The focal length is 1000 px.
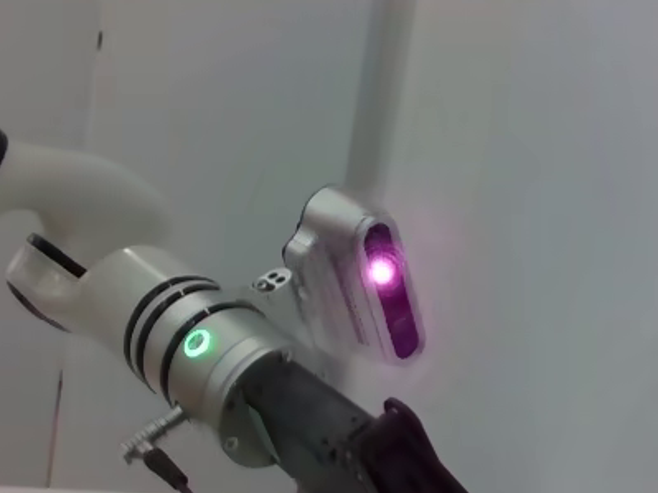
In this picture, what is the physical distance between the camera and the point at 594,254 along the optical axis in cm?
83.2

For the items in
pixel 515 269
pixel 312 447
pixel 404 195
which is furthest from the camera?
pixel 404 195

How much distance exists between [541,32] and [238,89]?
2.235ft

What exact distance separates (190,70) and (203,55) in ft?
0.101

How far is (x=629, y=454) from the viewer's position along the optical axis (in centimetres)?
73.5

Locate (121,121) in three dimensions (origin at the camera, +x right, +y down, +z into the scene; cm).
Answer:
(-32.0, -19.3, 158.7)

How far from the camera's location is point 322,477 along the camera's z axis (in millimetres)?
470

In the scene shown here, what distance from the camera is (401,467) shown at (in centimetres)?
44.0

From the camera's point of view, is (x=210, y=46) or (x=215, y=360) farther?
(x=210, y=46)

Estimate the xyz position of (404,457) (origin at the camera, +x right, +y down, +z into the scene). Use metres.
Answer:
(0.034, 0.095, 0.442)

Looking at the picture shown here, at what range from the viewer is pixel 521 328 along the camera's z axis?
3.087 feet

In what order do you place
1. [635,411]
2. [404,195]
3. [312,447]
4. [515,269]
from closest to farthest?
[312,447]
[635,411]
[515,269]
[404,195]

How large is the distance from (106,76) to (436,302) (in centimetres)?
69.6

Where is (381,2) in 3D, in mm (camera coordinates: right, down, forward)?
(84, -383, 1595)

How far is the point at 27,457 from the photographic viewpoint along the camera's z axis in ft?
5.347

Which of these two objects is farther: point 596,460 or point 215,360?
point 596,460

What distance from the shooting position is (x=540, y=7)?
40.01 inches

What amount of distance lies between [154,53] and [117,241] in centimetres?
103.8

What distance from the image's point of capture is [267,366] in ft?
1.697

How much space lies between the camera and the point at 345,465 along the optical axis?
1.483 ft

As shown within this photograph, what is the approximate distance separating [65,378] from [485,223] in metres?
0.841

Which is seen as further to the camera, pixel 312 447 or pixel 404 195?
pixel 404 195

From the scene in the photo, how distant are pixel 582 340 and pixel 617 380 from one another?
0.066m
